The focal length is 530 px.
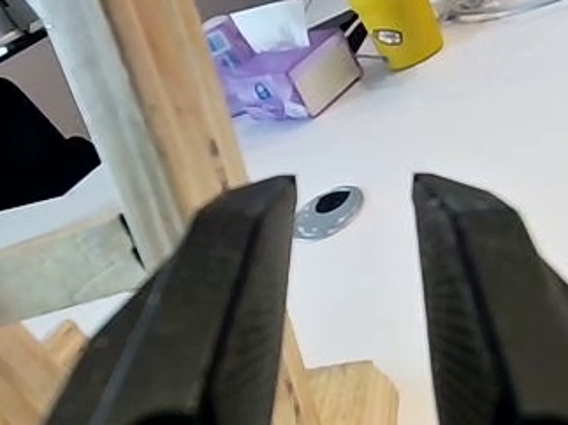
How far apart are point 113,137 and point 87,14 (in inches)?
1.05

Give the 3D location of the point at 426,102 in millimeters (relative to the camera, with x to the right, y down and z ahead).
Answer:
(124, -96, 449)

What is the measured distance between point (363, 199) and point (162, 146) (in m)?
0.263

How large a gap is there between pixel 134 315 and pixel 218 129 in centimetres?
7.0

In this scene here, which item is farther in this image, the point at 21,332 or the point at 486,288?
the point at 21,332

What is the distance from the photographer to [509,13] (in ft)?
1.685

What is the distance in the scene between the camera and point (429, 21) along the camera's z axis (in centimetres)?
52.1

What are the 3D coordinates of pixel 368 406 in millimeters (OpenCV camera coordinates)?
(32, 73, 205)

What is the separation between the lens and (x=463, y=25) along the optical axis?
55.9 centimetres

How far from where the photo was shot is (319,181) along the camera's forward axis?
436 millimetres

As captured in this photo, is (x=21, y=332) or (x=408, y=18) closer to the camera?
(x=21, y=332)

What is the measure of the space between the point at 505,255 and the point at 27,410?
22.0 centimetres

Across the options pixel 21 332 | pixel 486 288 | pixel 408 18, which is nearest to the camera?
pixel 486 288

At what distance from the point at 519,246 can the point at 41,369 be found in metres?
0.223

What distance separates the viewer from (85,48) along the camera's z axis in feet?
0.368

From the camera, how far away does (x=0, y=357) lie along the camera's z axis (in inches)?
8.87

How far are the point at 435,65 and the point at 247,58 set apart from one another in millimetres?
258

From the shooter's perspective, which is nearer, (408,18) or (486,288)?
(486,288)

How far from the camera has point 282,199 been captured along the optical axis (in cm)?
9.2

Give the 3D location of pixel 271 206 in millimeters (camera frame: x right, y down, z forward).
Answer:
(-2, -1, 86)

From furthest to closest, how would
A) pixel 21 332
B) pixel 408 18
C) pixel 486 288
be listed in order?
pixel 408 18, pixel 21 332, pixel 486 288

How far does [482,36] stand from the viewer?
50.7 cm

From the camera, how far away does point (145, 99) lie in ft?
0.381
